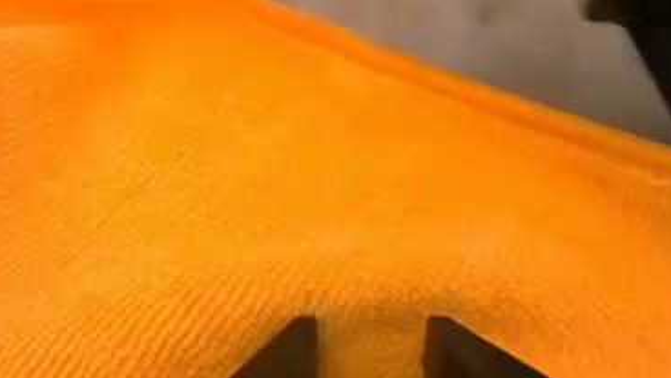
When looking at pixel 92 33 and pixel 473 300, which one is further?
pixel 92 33

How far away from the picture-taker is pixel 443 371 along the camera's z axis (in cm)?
9.1

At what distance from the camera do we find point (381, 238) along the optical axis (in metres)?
0.12

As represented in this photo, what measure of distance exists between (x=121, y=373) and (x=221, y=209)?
38 millimetres

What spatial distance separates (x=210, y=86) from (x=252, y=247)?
0.04 m

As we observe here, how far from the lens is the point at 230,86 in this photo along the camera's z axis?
135 millimetres

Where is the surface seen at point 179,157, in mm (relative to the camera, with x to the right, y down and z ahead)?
(-33, -6, 125)

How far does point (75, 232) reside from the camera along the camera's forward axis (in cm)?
11.4

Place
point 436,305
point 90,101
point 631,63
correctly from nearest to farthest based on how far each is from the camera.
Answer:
1. point 436,305
2. point 90,101
3. point 631,63

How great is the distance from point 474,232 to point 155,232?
0.06 meters

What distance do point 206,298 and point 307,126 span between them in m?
0.05

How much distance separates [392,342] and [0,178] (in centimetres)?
8.4

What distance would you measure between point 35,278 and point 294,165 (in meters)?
0.06

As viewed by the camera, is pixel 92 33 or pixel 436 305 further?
pixel 92 33

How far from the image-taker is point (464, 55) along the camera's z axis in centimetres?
16.1

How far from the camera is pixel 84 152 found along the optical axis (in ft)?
0.41

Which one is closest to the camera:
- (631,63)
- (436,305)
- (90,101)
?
(436,305)

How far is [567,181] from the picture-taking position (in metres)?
0.13

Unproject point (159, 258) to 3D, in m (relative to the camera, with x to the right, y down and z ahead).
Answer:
(-0.033, 0.013, 0.110)

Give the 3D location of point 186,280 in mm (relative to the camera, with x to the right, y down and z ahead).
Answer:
(-27, 17, 106)

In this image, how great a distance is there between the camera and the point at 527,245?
4.63 inches

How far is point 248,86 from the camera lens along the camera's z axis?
13.5cm

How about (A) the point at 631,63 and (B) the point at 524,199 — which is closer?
(B) the point at 524,199
